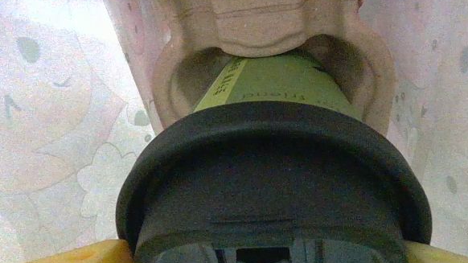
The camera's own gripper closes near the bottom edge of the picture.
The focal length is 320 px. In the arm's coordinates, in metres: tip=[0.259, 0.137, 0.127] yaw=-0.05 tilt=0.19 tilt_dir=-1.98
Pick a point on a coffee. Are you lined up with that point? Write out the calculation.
Coffee: at (273, 183)
Spot straight below the gripper: (260, 256)
Gap right in the image: about 0.003 m
Gap up in the image: about 0.034 m
Image right, in the arm's axes = (cos(yaw), sin(yaw)) = (cos(-0.05), sin(-0.05)) = (0.999, -0.050)
Image up, in the arm's axes = (-sin(yaw), cos(yaw)) = (0.050, 0.999)
Move = gap right * image right + gap up * image up = 0.003 * (0.999, -0.050) + 0.034 * (0.050, 0.999) = (0.005, 0.034) m
Goal = tip + move = (0.259, 0.137) + (0.005, 0.034) = (0.264, 0.171) m
Distance to move = sqrt(0.005^2 + 0.034^2) = 0.034 m
Lined up (within 0.02 m)? 0.034 >= 0.02, so no
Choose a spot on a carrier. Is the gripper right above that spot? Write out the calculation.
Carrier: at (265, 6)
Spot straight below the gripper: (260, 256)
Gap right in the image: about -0.003 m
Gap up in the image: about 0.054 m
Image right, in the arm's axes = (cos(yaw), sin(yaw)) = (cos(-0.05), sin(-0.05)) = (0.999, -0.050)
Image up, in the arm's axes = (-sin(yaw), cos(yaw)) = (0.050, 0.999)
Move = gap right * image right + gap up * image up = -0.003 * (0.999, -0.050) + 0.054 * (0.050, 0.999) = (0.000, 0.054) m
Goal = tip + move = (0.259, 0.137) + (0.000, 0.054) = (0.259, 0.191) m
Distance to move = sqrt(0.000^2 + 0.054^2) = 0.054 m
Lined up (within 0.02 m)? 0.054 >= 0.02, so no
